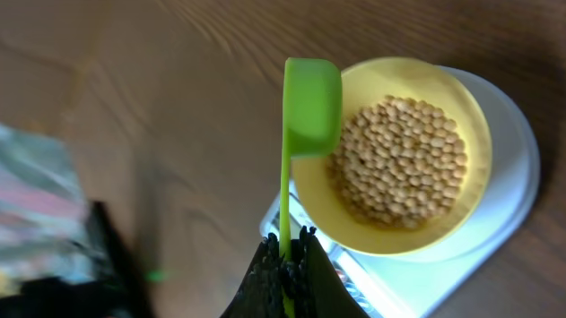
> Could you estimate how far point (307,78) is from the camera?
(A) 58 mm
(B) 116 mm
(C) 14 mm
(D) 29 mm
B
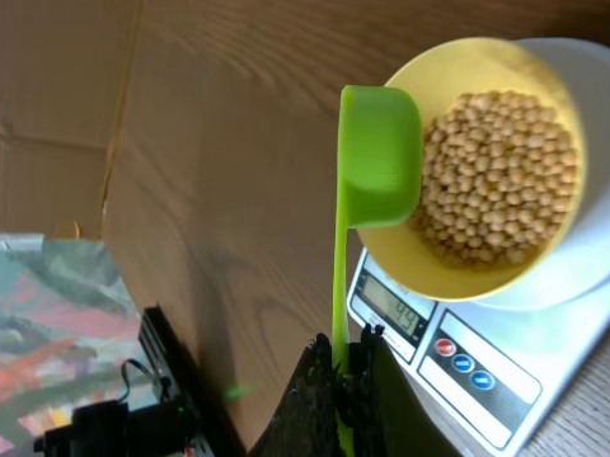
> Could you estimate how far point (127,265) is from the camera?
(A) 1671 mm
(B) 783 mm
B
